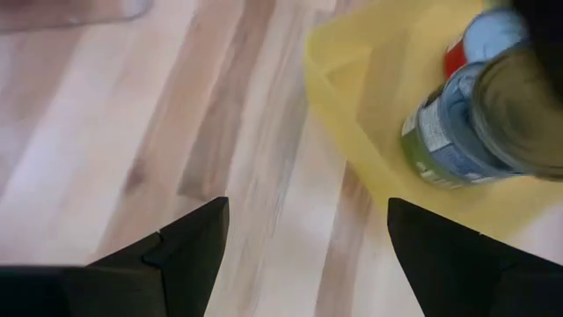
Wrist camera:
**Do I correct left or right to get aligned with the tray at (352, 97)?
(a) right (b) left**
(a) right

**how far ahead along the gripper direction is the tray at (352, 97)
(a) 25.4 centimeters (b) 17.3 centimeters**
(b) 17.3 centimeters

